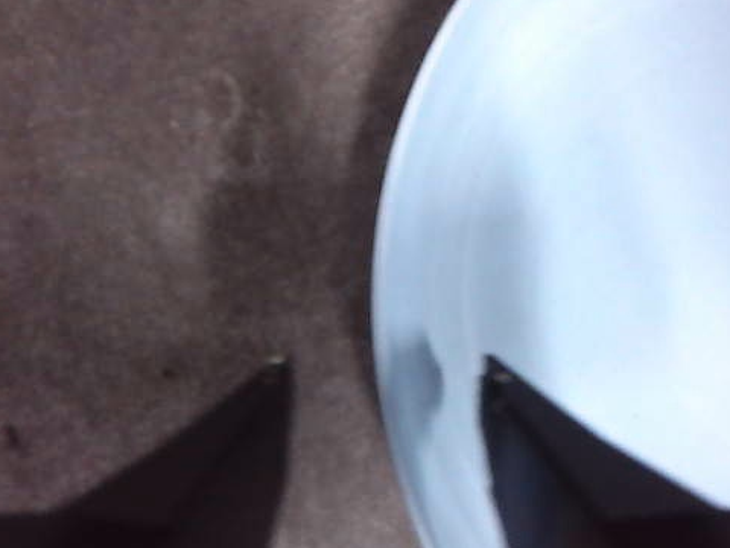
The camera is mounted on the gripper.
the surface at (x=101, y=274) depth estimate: 5.4 inches.
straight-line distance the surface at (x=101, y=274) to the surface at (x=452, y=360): 2.8 inches.
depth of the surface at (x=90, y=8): 5.4 inches.
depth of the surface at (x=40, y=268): 5.3 inches.
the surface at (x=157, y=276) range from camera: 5.4 inches.
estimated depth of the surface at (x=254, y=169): 5.6 inches.
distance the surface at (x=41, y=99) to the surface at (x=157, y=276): 1.6 inches.
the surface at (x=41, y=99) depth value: 5.3 inches.
